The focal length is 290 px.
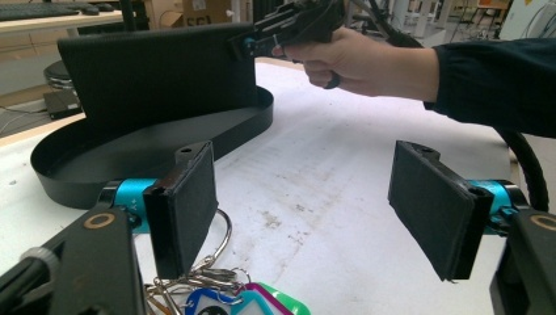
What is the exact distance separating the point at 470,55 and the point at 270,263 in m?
0.310

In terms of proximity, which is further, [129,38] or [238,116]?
[238,116]

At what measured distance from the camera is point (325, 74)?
0.358 m

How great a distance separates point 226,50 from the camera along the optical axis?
0.334 meters

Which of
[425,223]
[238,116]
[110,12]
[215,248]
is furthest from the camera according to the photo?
[110,12]

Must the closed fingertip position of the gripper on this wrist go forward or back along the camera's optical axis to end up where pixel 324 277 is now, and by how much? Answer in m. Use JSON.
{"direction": "forward", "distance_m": 0.087}

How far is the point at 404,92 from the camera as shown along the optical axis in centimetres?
35.2

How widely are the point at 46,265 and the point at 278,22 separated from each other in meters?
0.313

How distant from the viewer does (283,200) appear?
268mm

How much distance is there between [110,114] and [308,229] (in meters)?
0.252

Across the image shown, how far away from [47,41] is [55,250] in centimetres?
195.1

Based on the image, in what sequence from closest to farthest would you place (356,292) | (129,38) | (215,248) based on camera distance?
1. (356,292)
2. (215,248)
3. (129,38)

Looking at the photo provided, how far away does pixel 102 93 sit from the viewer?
304 millimetres

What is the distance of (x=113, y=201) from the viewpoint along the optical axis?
0.081 m

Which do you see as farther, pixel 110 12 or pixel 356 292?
pixel 110 12

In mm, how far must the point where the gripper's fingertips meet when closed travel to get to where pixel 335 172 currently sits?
199

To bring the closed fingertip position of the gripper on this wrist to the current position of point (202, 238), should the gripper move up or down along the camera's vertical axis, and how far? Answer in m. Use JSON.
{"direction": "down", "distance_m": 0.018}

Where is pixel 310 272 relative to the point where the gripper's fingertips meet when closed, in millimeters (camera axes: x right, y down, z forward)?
(13, 75, 90)

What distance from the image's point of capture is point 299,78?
58.1cm

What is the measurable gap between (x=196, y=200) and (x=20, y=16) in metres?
1.570

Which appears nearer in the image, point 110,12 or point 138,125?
point 138,125

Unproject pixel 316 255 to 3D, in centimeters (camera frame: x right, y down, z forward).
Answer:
(2.9, 7.4, 21.6)

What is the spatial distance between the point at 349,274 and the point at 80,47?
1.042 ft

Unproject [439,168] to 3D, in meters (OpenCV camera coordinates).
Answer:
(0.047, 0.003, 0.083)

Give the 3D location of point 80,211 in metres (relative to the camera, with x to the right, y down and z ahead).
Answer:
(-0.174, 0.048, 0.249)

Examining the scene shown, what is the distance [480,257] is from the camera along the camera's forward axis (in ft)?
0.707

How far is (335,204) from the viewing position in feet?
0.867
